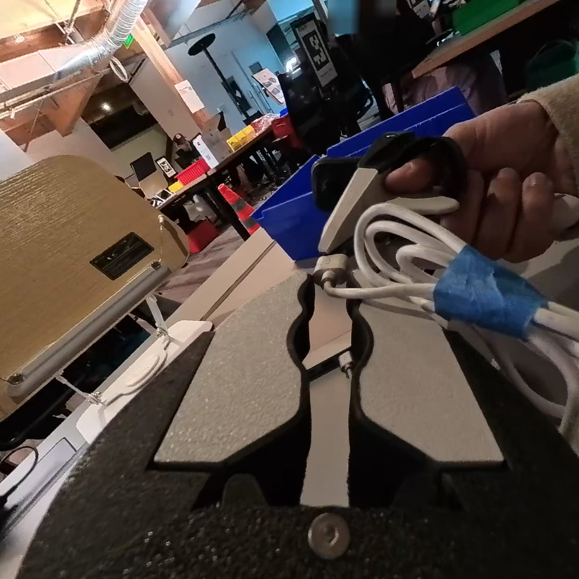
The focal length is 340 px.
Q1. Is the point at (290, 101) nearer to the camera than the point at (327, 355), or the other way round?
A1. The point at (327, 355).

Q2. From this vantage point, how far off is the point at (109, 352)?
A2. About 2.23 metres.

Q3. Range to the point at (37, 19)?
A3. About 4.76 metres.

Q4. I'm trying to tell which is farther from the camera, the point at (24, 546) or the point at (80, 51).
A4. The point at (80, 51).

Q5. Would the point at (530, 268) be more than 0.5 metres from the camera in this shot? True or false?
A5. False.

